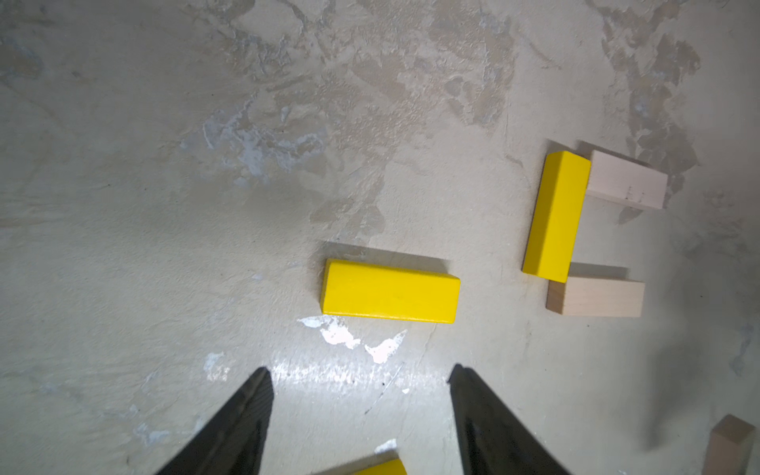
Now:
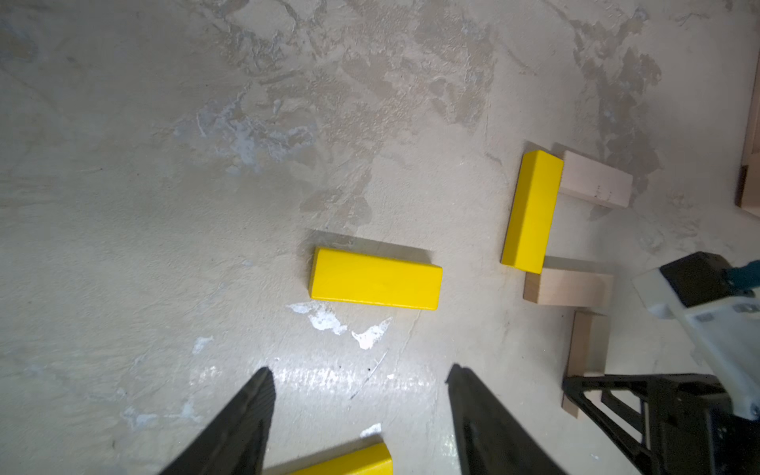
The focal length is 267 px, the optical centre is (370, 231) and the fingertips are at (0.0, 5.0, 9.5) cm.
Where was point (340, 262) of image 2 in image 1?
[352, 275]
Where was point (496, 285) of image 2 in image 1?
[517, 295]
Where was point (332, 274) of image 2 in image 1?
[344, 287]
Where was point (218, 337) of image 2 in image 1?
[229, 352]
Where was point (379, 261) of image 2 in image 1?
[392, 273]
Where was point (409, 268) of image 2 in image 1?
[424, 279]
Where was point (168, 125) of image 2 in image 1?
[174, 138]
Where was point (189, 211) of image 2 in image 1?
[197, 225]
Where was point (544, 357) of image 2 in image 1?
[568, 369]
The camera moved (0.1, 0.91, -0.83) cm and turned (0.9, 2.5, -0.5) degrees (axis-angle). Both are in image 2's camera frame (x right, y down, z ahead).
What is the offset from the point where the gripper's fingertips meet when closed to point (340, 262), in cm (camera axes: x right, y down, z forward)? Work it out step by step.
Match in image 1: (352, 275)
Lens distortion: small
Without the rotation = (352, 275) rotated by (-0.9, -2.5, 0.5) degrees = (340, 279)
Parallax in y = 279 - 262 = 17 px
Pixels from centre = 279 - 231 = 48 px
Depth = (focal length * move down - pixels from centre * move ahead) / parallax = (267 * 0.91 - 48 * (-0.83)) / 17 = (242.97 - (-39.84)) / 17 = 282.81 / 17 = 16.6 cm
Right of the camera = (x - centre x) * depth / focal length = (340 - 370) * 16.6 / 267 = -1.9 cm
Down from the camera = (y - centre y) * depth / focal length = (262 - 231) * 16.6 / 267 = 1.9 cm
Offset = (right, down, depth) - fingertips = (-1.9, 1.9, 16.6) - (0.0, 5.0, 9.5) = (-1.9, -3.1, 7.1) cm
Is that point where the fingertips would close? no
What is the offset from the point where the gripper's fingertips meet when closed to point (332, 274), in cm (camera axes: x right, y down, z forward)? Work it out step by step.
Match in image 1: (344, 287)
Lens distortion: small
Without the rotation = (344, 287) rotated by (-0.9, -2.5, 0.5) degrees = (332, 291)
Parallax in y = 291 - 274 = 17 px
Pixels from centre = 291 - 231 = 60 px
Depth = (focal length * move down - pixels from centre * move ahead) / parallax = (267 * 0.91 - 60 * (-0.83)) / 17 = (242.97 - (-49.8)) / 17 = 292.77 / 17 = 17.2 cm
Right of the camera: about -2.5 cm
Down from the camera: about 2.6 cm
Offset = (right, down, depth) - fingertips = (-2.5, 2.6, 17.2) - (0.0, 5.0, 9.5) = (-2.5, -2.4, 7.7) cm
Is that point where the fingertips would close? no
